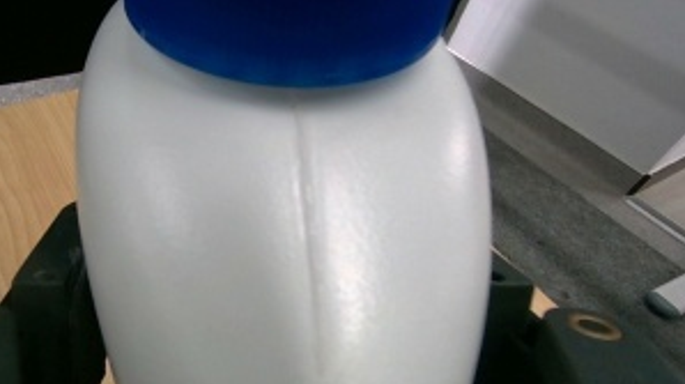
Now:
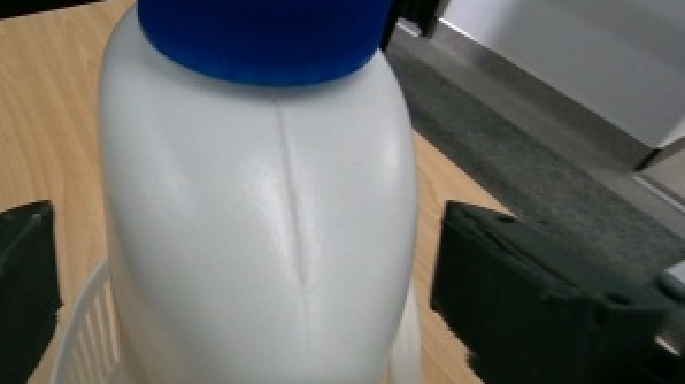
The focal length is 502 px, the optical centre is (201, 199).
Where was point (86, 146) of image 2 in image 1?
hidden
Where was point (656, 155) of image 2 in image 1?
[646, 180]
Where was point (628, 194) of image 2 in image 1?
[620, 217]
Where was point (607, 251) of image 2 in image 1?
[600, 271]
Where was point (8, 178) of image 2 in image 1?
hidden
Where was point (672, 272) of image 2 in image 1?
[658, 291]
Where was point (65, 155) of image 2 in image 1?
hidden
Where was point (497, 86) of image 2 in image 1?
[499, 112]
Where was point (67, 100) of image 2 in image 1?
hidden
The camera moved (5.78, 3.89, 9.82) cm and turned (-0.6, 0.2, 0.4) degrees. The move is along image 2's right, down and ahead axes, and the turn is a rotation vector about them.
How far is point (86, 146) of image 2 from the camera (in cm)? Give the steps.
Same point in image 1: hidden, so can't triangulate
Depth by eye ~ 36.7 cm
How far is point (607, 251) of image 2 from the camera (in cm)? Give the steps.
Same point in image 1: (600, 271)
Lens distortion: small
With the camera's turn undone = (600, 271) rotated by (0.6, -0.2, -0.4) degrees = (597, 263)
Parallax in y = 263 - 251 = 12 px
Pixels from centre = 263 - 199 = 64 px
Depth = (focal length * move down - pixels from centre * move ahead) / parallax = (502 * 3.89 - 64 * 9.82) / 12 = (1952.78 - 628.48) / 12 = 1324.3 / 12 = 110.4 cm
